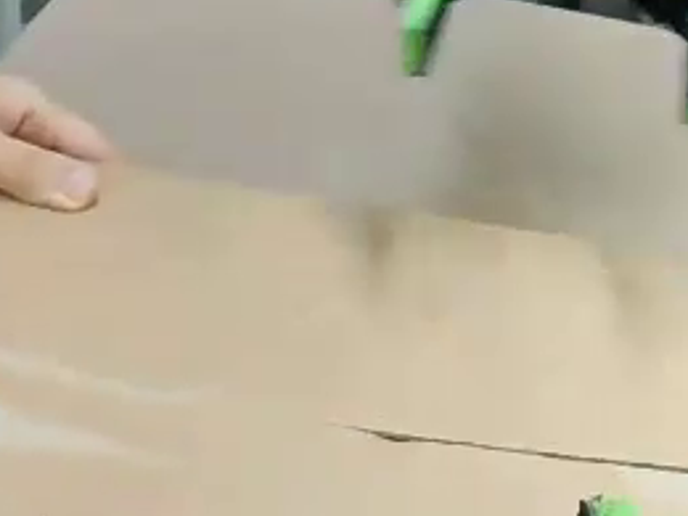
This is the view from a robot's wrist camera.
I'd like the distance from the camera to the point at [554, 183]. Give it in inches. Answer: approximately 23.3 inches
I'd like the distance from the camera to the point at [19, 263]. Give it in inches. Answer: approximately 13.1 inches
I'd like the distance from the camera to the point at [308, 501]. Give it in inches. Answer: approximately 10.6 inches
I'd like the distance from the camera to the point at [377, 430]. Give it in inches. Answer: approximately 11.6 inches
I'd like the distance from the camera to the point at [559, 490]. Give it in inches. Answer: approximately 11.2 inches
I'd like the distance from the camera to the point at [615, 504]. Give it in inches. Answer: approximately 5.2 inches
